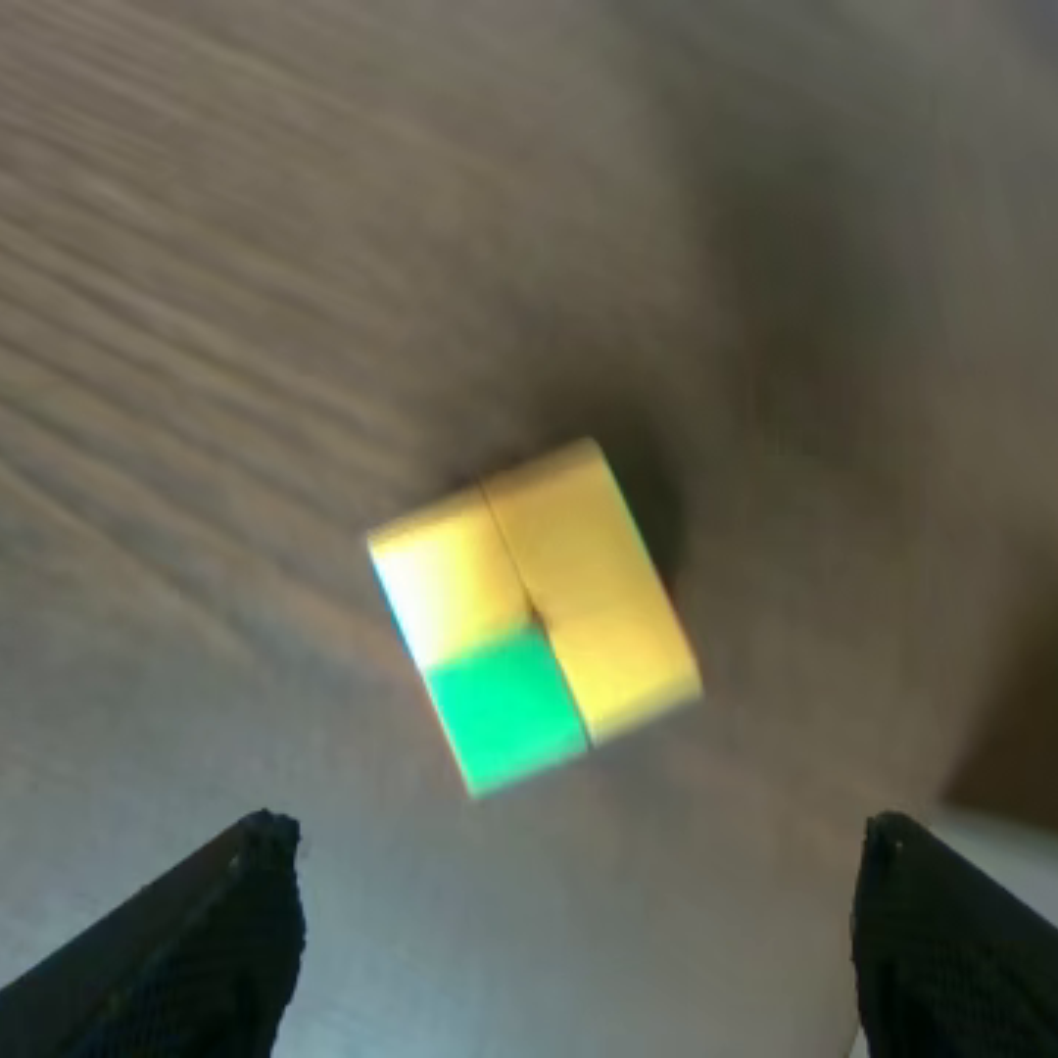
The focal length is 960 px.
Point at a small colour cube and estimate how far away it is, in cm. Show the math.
Pixel: (527, 592)
Edges: (477, 488), (590, 743)
Apparent span = sqrt((590 - 477)^2 + (743 - 488)^2) = 279 px
True span ≈ 5.3 cm
Distance from the camera = focal length * true span / apparent span = 960 * 5.3 / 279 = 18.2 cm
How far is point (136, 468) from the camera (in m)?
0.23
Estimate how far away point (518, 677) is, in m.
0.18
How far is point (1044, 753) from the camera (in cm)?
23.9
